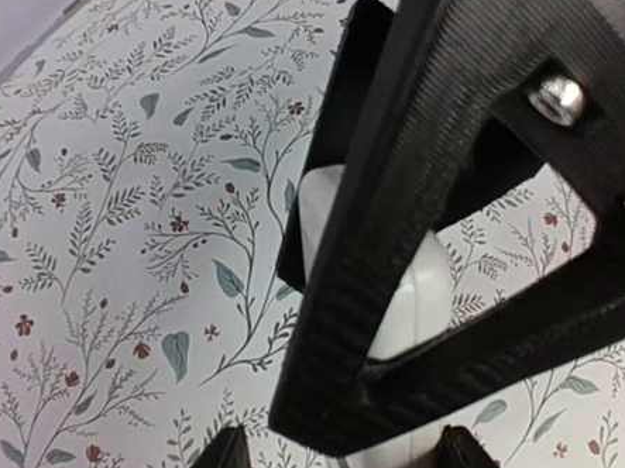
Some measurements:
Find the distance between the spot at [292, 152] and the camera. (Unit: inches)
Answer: 14.7 inches
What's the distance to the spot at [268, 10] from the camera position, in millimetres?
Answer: 464 millimetres
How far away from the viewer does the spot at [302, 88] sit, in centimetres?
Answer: 40.7 centimetres
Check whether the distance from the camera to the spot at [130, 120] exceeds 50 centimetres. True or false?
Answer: false
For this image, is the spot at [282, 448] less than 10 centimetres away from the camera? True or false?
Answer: false
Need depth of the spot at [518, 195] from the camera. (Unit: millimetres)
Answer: 348 millimetres
